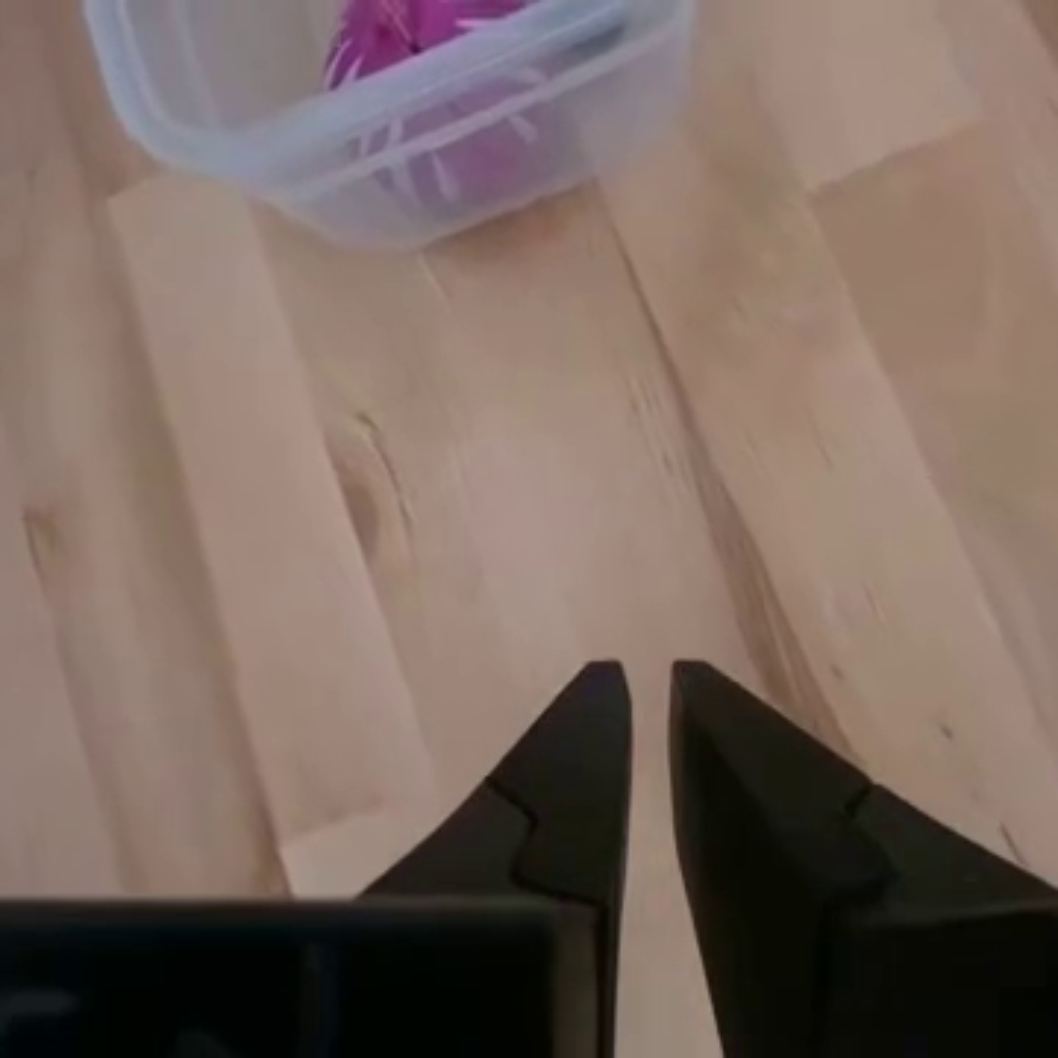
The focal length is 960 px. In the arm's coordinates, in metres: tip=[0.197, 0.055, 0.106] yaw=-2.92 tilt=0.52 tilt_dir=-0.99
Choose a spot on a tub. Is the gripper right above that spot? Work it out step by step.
Tub: at (383, 107)
Going straight down, the gripper lands at: (719, 678)
Error right in the image ≈ -0.055 m
Error up in the image ≈ 0.103 m
Image right, in the arm's axes = (cos(yaw), sin(yaw)) = (cos(-2.92), sin(-2.92)) = (-0.976, -0.220)
Image up, in the arm's axes = (-sin(yaw), cos(yaw)) = (0.220, -0.976)
Move = error right · image right + error up · image up = -0.055 · (-0.976, -0.220) + 0.103 · (0.220, -0.976) = (0.076, -0.088) m
Target = tip + move = (0.197, 0.055) + (0.076, -0.088) = (0.273, -0.033) m
Length of the move = √(0.076² + (-0.088)²) = 0.116 m
Lined up (within 0.02 m)? 0.116 ≥ 0.02, so no
